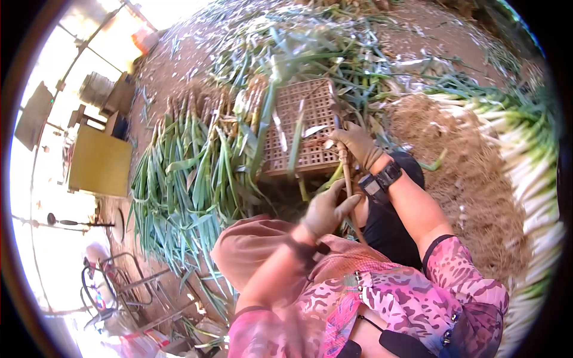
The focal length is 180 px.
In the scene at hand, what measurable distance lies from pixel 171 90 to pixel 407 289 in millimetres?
2263

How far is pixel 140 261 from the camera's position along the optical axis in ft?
3.959

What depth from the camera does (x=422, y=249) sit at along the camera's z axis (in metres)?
0.292

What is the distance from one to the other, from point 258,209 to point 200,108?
63.5cm

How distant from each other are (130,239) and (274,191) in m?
1.820

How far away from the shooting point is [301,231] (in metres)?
0.359

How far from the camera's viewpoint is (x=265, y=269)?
1.070ft

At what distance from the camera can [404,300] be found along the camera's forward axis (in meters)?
0.169

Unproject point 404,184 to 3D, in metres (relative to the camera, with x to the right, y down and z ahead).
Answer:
(0.225, 0.007, 0.312)

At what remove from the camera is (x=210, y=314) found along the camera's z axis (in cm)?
95.9

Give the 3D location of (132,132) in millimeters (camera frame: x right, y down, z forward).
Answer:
(-2004, -611, 1618)

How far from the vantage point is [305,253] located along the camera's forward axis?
0.347 m

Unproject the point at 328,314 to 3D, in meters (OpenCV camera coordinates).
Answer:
(0.055, 0.192, 0.208)

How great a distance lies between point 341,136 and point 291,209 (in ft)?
2.080

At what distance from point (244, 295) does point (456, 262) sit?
387 millimetres

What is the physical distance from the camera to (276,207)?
0.877 m

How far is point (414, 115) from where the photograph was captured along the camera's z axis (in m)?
0.708
